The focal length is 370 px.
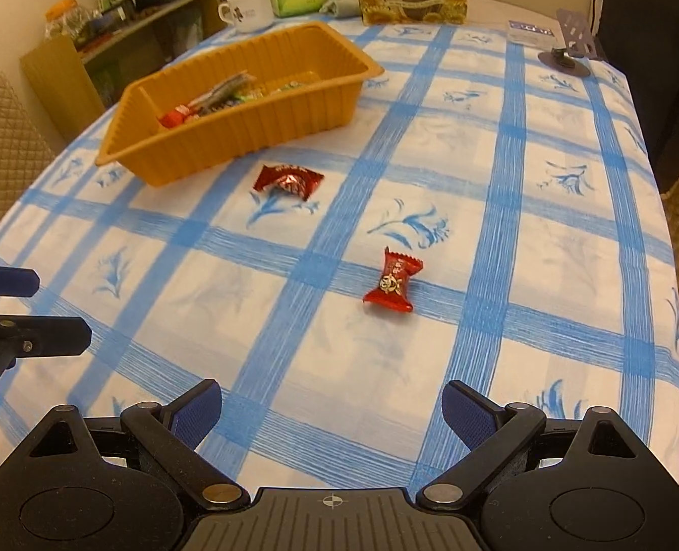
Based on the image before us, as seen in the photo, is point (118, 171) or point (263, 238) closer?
point (263, 238)

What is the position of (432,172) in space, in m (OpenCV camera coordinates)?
(0.079, -0.088, 0.305)

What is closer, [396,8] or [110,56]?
[396,8]

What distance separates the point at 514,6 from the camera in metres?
0.638

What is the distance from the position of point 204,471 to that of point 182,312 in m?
0.214

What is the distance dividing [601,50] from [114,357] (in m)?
0.895

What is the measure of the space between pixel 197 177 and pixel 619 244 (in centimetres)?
38.2

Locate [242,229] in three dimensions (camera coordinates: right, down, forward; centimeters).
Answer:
(-7.7, -3.7, 29.1)

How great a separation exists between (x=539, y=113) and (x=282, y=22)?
55.2 centimetres

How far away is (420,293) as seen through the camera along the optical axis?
0.786 ft

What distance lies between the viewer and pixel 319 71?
43.4 cm

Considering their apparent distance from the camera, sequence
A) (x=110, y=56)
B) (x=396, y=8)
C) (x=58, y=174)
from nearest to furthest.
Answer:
(x=58, y=174) < (x=396, y=8) < (x=110, y=56)

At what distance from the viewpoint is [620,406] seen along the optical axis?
0.174m

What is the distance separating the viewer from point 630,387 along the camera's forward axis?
0.179 m

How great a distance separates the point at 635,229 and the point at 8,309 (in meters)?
0.610

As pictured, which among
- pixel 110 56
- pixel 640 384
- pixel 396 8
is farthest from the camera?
pixel 110 56

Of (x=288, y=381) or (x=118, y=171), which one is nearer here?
(x=288, y=381)

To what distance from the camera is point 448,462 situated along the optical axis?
0.582ft

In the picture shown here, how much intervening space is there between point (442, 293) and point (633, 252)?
175 millimetres

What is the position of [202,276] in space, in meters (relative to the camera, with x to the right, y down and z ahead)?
(-0.103, 0.000, 0.269)

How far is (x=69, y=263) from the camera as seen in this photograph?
30.3cm

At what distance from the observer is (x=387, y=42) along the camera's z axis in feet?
1.635

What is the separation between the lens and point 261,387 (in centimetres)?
21.4
